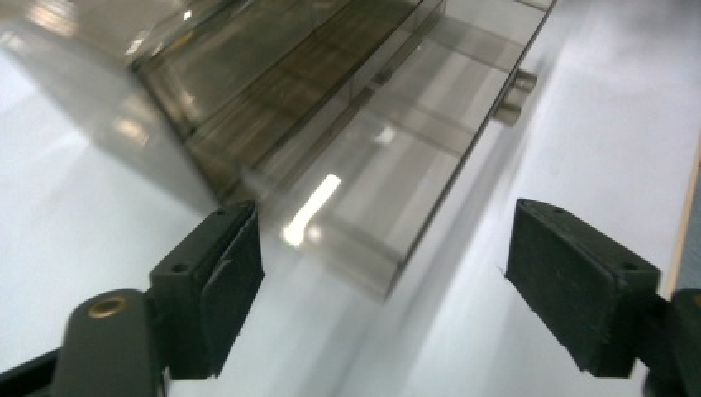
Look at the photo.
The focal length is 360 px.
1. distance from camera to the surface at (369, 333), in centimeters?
15.9 cm.
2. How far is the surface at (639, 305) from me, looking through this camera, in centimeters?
6.5 cm.
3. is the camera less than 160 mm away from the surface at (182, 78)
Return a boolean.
True
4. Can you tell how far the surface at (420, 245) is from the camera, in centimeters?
18.1 cm.
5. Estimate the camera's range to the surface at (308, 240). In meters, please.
0.183 m.
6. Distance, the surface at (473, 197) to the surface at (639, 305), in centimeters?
13.3 cm.
